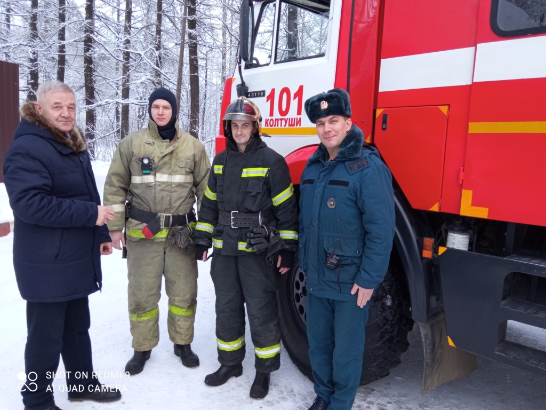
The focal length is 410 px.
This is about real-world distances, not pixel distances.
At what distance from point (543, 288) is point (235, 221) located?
5.68ft

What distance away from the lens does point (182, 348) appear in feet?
10.2

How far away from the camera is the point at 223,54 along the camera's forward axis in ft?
54.1

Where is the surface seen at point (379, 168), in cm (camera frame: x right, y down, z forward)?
(55, -19, 212)

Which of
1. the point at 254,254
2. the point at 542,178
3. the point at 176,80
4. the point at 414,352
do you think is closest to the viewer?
the point at 542,178

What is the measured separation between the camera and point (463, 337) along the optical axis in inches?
83.9

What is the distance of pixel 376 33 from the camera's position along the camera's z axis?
2.43 meters

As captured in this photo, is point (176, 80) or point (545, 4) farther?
point (176, 80)

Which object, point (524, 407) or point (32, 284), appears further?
point (524, 407)

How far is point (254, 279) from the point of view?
269cm

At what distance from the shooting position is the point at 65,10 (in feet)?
45.8

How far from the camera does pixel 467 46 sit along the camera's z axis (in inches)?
80.2

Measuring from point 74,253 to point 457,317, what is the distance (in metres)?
2.09

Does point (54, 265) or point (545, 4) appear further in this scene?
point (54, 265)

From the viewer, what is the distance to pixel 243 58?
10.5 feet

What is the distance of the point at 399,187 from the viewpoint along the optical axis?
2.39 meters

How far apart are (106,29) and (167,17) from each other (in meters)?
2.23

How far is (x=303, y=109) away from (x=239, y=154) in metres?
0.57

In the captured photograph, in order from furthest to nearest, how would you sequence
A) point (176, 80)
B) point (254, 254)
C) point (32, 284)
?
point (176, 80) → point (254, 254) → point (32, 284)

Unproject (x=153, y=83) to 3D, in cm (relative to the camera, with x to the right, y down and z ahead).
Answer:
(-396, -404, 1374)

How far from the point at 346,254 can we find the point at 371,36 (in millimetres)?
1296

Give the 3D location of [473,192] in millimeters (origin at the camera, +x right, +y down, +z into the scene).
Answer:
(978, -61, 2018)

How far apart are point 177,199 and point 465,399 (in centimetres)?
236
